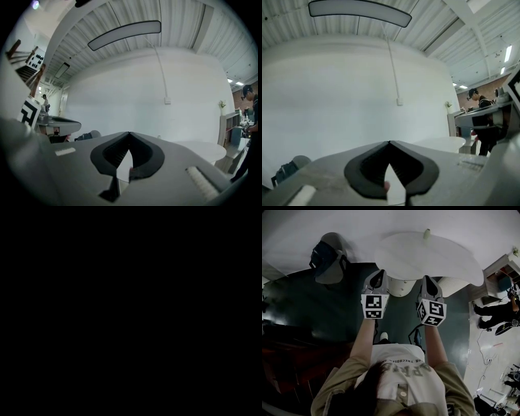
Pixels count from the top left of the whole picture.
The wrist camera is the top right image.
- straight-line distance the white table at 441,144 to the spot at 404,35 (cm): 179.2
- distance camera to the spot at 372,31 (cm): 99.8
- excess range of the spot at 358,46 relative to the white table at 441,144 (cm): 19.8
